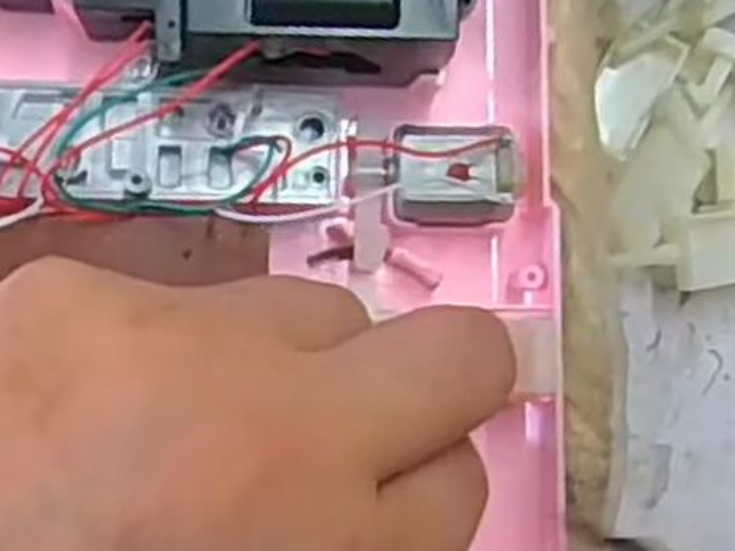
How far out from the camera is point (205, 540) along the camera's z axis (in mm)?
148

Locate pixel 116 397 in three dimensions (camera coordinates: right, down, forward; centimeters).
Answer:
(-3.4, 1.7, 15.4)

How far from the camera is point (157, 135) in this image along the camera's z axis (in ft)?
0.755

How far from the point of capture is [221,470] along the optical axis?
0.491 feet

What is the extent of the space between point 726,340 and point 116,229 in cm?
15.2

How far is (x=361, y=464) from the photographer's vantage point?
159 millimetres

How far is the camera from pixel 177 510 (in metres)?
0.148

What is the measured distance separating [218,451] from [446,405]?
39 millimetres

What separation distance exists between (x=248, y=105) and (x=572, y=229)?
7.2 centimetres

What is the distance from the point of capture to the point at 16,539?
0.149m

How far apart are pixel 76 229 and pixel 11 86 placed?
0.103 feet

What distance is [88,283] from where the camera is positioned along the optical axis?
0.546ft

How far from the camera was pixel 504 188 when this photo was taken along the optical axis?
229 mm

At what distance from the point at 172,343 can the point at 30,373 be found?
0.065 feet

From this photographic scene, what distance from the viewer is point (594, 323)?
23.4 cm

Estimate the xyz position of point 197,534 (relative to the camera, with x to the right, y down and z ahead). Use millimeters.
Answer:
(-22, 34, 148)

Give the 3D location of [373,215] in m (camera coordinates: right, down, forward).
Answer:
(0.001, -0.013, 0.237)

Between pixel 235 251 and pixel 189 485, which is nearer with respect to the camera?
pixel 189 485

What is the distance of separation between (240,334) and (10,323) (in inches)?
1.29
